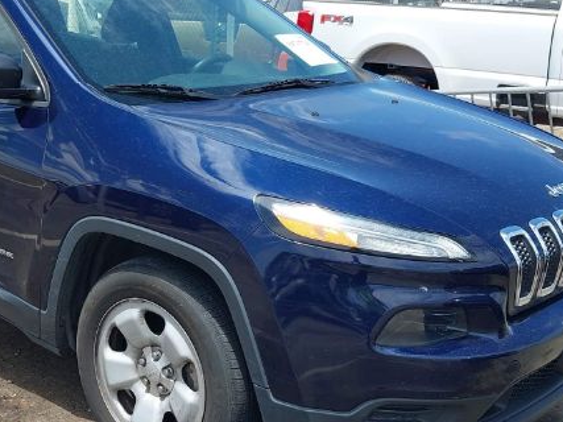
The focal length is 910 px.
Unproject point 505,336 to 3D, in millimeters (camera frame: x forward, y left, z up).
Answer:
(2804, -670, -378)

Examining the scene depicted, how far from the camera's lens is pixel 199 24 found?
398 cm

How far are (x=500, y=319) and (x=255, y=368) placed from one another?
2.47 ft

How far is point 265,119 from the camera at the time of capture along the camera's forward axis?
10.7 feet

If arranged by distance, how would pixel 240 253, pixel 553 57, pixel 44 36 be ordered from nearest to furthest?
pixel 240 253 < pixel 44 36 < pixel 553 57

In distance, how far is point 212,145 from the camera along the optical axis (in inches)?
117

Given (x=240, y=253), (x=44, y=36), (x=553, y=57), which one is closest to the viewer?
(x=240, y=253)

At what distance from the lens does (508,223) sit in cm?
291

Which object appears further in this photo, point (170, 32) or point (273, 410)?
point (170, 32)

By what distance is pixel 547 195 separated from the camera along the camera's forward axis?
3.17 metres

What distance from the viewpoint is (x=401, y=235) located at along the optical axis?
2727 millimetres

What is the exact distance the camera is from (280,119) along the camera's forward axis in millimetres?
3281

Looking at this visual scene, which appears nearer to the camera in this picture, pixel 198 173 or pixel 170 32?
pixel 198 173

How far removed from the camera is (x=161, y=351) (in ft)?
10.1

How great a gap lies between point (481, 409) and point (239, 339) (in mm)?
763

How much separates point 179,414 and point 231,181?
2.70 feet

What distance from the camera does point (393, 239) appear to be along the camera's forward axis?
8.90 feet

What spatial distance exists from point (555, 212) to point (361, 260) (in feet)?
2.71

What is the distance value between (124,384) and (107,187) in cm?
70

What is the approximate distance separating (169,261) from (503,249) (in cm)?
106

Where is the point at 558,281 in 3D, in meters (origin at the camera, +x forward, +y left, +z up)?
(3.08, -0.91, -0.23)

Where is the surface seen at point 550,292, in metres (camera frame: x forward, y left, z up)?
(3.05, -0.87, -0.26)
